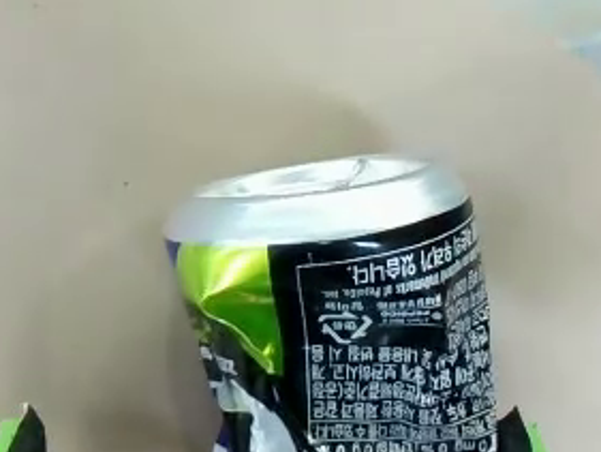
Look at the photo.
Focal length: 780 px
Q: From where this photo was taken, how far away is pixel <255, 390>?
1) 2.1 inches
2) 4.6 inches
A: 2) 4.6 inches
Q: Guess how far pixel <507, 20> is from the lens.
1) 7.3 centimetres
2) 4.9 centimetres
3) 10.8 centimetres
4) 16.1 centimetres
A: 4) 16.1 centimetres
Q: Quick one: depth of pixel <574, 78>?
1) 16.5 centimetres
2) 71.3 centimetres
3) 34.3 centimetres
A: 1) 16.5 centimetres
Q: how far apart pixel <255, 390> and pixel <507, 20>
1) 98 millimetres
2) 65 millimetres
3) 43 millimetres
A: 1) 98 millimetres
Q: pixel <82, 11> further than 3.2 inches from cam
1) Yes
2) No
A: 1) Yes
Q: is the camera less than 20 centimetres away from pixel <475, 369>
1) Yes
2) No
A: 1) Yes
